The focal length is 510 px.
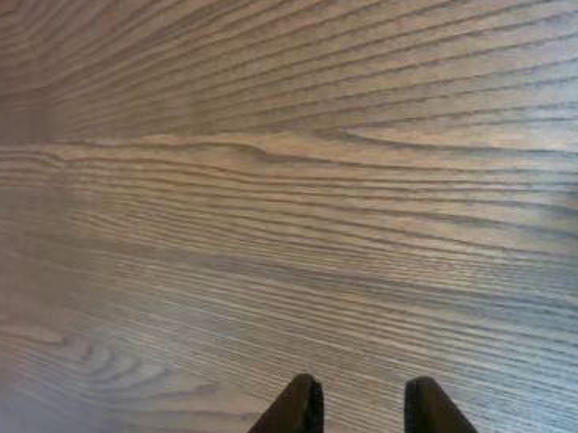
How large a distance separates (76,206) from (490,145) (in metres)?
0.314

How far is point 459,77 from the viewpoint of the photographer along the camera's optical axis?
0.205 metres

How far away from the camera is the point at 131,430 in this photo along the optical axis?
1.378 feet

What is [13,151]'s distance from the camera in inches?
17.50

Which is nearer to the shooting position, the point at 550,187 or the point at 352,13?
the point at 550,187

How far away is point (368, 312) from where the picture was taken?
257 mm

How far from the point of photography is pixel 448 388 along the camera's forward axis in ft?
0.773

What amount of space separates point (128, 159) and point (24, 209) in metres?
0.153

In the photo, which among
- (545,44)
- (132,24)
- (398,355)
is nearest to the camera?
(545,44)

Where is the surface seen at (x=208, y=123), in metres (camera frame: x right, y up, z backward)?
(-0.045, 0.054, -0.301)

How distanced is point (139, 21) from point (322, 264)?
7.32 inches

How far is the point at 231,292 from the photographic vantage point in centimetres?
31.7

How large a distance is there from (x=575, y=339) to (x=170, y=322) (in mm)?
258

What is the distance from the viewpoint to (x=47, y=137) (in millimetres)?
409

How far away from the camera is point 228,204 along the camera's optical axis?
303 millimetres

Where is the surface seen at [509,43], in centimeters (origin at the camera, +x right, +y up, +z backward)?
(8.6, 6.8, -18.9)

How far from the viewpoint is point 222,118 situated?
293 millimetres

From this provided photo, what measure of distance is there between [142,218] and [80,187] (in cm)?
6.8

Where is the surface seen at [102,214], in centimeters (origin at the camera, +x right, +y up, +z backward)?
(-13.0, 0.2, -38.4)

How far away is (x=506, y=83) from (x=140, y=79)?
226 mm

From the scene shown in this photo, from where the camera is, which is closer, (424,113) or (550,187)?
(550,187)

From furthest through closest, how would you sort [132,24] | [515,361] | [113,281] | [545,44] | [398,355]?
[113,281] > [132,24] > [398,355] > [515,361] > [545,44]

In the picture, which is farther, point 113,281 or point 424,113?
point 113,281
